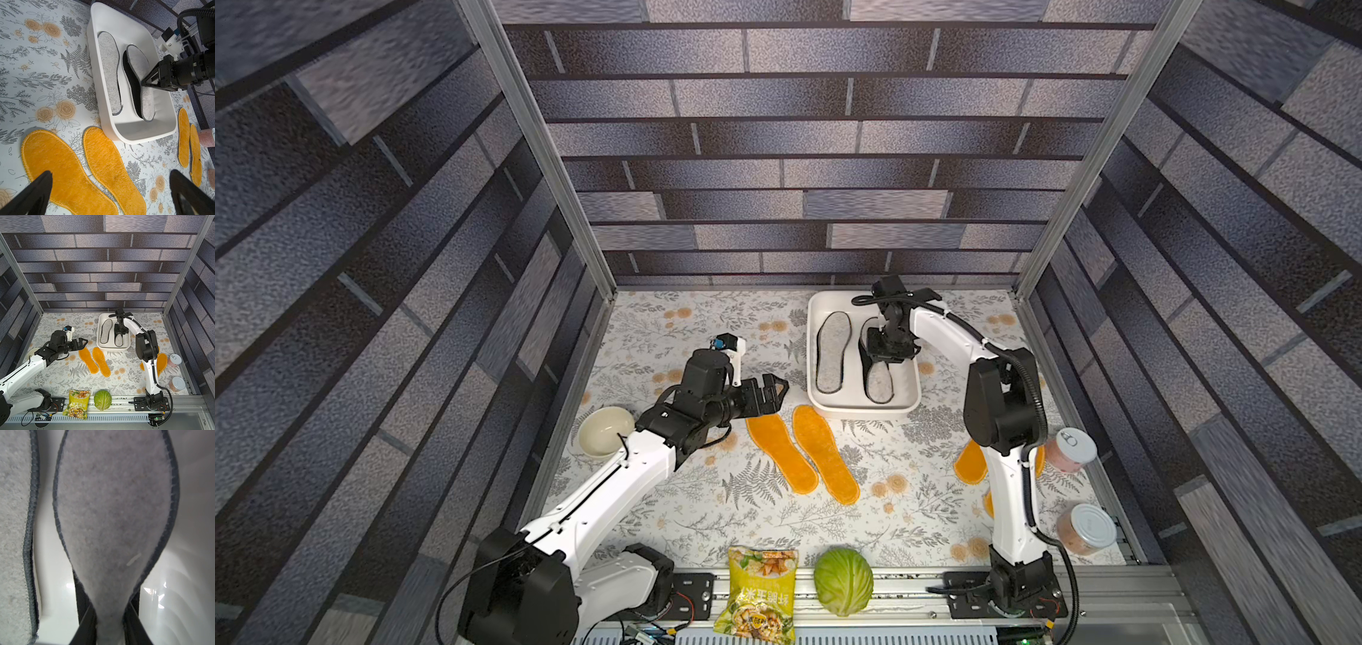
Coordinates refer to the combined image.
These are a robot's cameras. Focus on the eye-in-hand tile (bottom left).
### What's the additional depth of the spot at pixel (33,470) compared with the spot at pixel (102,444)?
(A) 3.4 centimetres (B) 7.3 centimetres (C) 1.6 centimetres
A

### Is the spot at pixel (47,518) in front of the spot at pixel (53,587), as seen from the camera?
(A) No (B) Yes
B

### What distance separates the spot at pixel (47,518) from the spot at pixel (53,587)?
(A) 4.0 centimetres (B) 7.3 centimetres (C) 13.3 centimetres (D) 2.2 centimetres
B

